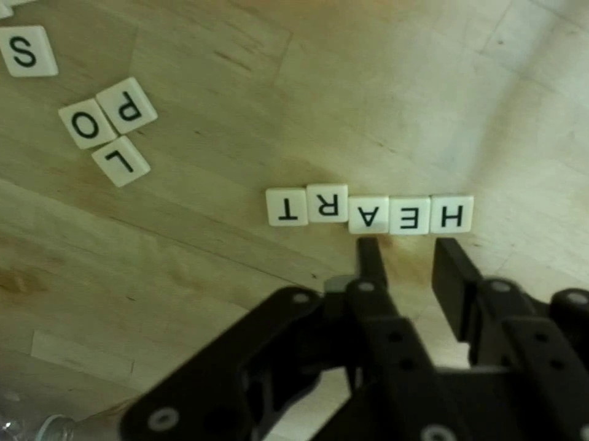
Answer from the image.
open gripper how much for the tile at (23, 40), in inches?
Around 0.8 in across.
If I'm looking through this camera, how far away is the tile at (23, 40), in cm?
17.7 cm from the camera.
